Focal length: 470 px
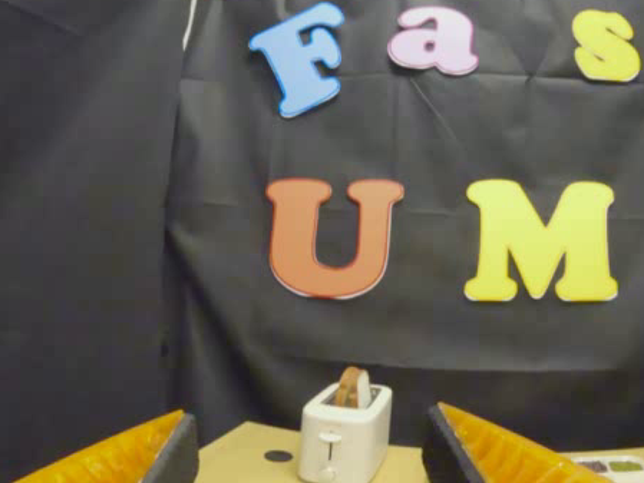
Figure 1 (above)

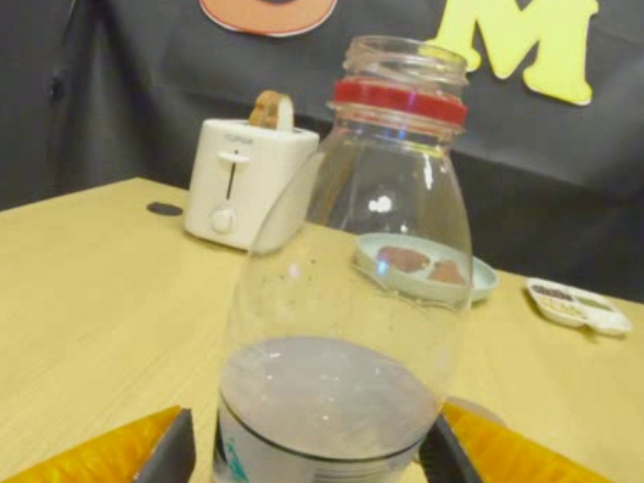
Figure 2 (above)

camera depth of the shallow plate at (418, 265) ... 3.6 inches
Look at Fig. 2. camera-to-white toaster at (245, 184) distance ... 20.6 inches
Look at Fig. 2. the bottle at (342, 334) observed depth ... 3.6 inches
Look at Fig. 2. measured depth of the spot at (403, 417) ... 3.8 inches
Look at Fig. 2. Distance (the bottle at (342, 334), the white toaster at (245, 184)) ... 17.7 inches
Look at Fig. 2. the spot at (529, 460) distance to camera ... 4.0 inches
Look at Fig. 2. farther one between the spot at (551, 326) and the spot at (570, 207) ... The spot at (570, 207)
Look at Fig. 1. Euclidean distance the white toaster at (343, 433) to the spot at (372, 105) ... 31.7 inches
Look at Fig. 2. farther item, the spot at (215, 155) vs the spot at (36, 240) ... The spot at (215, 155)
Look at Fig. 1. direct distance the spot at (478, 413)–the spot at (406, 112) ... 30.4 inches
